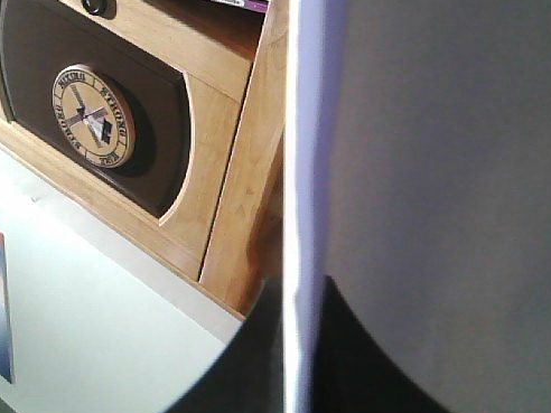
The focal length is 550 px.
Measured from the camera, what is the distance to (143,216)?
2.656ft

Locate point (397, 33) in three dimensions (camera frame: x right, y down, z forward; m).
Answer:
(0.056, -0.079, 0.246)

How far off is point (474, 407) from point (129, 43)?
54.7 centimetres

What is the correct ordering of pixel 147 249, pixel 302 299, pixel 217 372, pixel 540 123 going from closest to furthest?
pixel 217 372 < pixel 302 299 < pixel 540 123 < pixel 147 249

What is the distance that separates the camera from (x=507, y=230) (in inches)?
9.86

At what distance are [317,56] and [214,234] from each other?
0.59m

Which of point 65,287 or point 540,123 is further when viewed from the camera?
point 65,287

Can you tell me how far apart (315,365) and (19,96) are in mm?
861

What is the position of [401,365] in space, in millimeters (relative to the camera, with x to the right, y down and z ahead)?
(53, 67, 235)

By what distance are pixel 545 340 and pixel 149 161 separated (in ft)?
1.90

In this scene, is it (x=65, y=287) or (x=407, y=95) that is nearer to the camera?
(x=407, y=95)

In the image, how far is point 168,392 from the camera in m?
1.00

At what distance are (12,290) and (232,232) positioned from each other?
25.01 inches

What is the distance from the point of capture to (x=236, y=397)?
0.07 m

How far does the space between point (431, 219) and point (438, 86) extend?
0.201ft

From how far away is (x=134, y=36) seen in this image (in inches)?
25.42

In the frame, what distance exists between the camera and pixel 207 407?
0.07 meters

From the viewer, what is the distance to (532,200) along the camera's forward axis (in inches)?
9.63

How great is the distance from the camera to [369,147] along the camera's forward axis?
0.821 ft

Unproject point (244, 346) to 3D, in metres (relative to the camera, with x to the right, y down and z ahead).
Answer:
(-0.005, 0.022, 0.088)

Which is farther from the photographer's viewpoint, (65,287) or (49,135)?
(65,287)

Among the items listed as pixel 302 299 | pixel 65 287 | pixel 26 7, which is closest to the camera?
pixel 302 299

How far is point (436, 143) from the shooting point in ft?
0.82
